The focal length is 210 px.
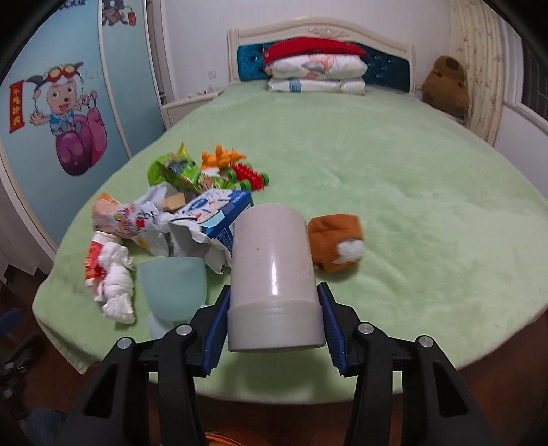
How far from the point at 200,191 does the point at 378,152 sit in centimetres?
37.0

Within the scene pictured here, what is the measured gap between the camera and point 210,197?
0.663 ft

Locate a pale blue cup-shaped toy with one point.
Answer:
(175, 292)

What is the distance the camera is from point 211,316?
0.279 ft

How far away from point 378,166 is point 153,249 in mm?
386

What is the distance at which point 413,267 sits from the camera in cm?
18.3

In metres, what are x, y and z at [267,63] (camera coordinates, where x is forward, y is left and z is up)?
(1.027, 0.054, 1.144)

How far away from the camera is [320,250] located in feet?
0.58

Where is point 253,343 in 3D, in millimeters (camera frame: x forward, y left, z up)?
(78, 9, -42)

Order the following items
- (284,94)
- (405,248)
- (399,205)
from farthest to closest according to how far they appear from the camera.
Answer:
(284,94), (399,205), (405,248)

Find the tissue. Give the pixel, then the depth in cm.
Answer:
(118, 285), 16.8 cm

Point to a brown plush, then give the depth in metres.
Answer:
[337,242], 0.169 metres

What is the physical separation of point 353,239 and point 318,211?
0.09 meters

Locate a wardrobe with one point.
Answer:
(69, 103)

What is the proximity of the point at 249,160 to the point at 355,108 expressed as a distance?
2.218ft

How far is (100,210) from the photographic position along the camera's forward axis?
20.2 cm

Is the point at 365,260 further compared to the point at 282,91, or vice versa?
the point at 282,91

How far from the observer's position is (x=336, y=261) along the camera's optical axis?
0.17 meters

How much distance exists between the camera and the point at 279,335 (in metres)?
0.08

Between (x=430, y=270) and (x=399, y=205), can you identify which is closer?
(x=430, y=270)

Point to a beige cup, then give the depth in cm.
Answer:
(274, 274), 9.3 cm

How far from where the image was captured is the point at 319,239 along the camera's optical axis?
17.8cm

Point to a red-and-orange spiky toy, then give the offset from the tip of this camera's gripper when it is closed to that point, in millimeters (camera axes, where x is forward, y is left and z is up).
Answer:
(240, 168), offset (176, 55, 143)
